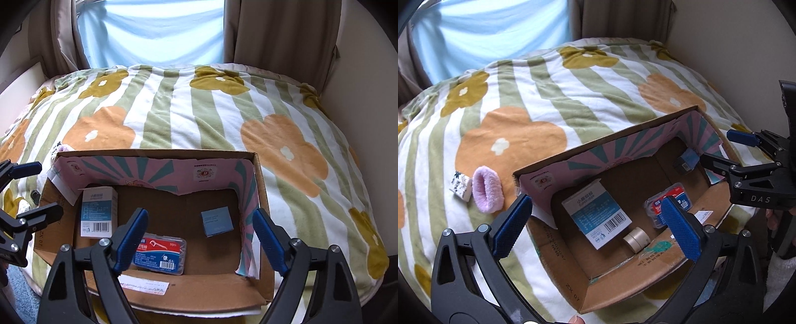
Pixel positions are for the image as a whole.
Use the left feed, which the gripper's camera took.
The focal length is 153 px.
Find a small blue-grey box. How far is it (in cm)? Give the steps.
Position in the image: (216, 222)
Endpoints: (203, 224), (231, 217)
Apparent size = √((231 − 203)² + (224 − 217)²) = 29 px
Real size ≈ 3.7 cm
Distance = focal length × real size / apparent size = 153 × 3.7 / 29 = 19.5 cm
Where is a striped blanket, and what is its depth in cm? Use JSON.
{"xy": [174, 112], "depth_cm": 42.4}
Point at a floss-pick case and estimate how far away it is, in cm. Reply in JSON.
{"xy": [162, 252], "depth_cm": 18.1}
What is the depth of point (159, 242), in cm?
18.7
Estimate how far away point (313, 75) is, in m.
0.67
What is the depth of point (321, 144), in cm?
38.1
